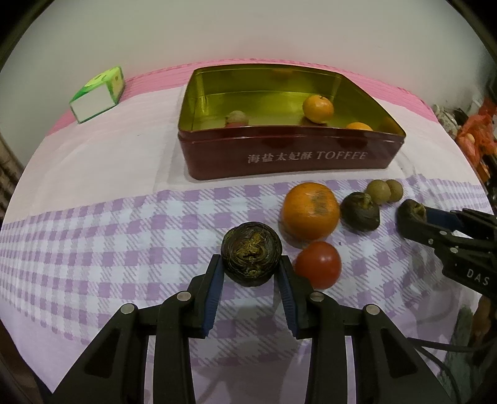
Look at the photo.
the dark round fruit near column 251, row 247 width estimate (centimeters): 3.6
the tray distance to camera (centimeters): 13.8
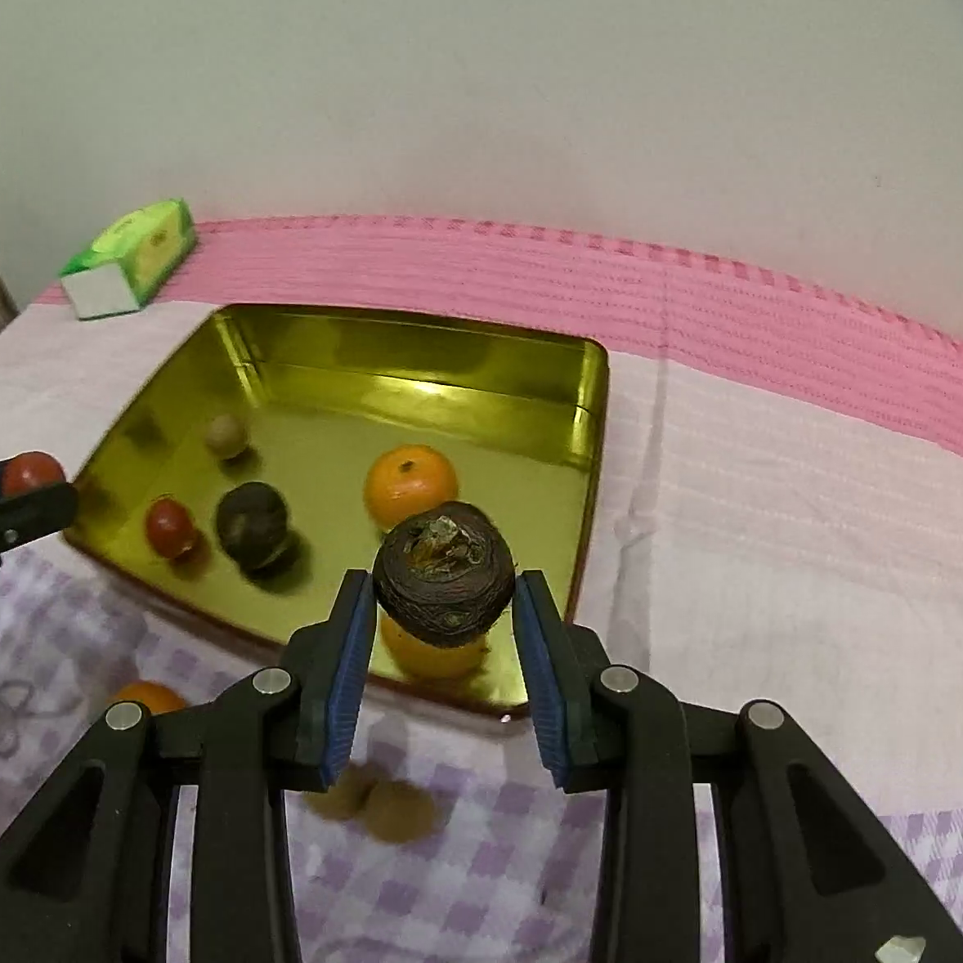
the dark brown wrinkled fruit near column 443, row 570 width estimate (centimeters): 3.3
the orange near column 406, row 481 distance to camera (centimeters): 20.8
